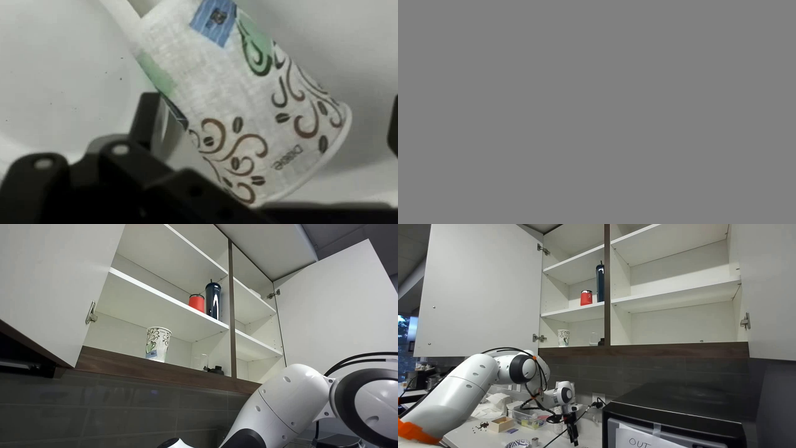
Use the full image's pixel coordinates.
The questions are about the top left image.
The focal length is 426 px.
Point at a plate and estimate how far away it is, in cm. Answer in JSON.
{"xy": [17, 47], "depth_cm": 32.4}
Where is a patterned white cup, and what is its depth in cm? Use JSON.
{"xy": [238, 88], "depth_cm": 20.8}
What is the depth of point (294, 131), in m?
0.207
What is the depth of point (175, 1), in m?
0.212
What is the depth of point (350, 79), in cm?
26.7
